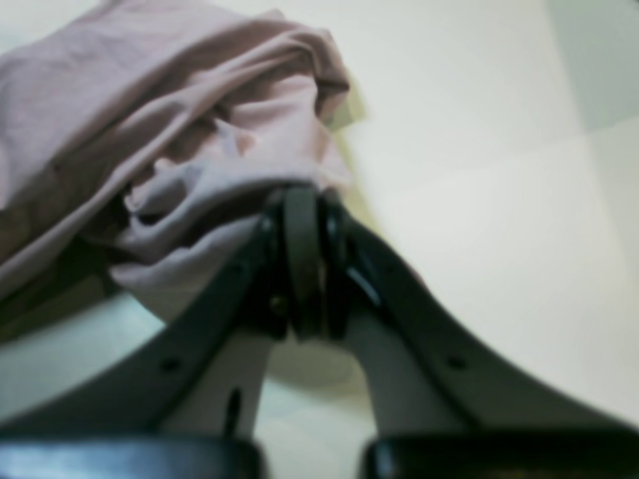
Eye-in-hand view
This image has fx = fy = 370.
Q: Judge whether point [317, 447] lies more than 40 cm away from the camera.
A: Nope.
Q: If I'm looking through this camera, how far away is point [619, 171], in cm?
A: Around 28.2 cm.
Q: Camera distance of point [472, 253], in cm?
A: Around 25.2 cm.
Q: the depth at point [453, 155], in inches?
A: Around 11.0 in.
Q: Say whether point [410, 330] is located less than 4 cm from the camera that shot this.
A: Nope.
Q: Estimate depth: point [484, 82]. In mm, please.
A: Around 309 mm.
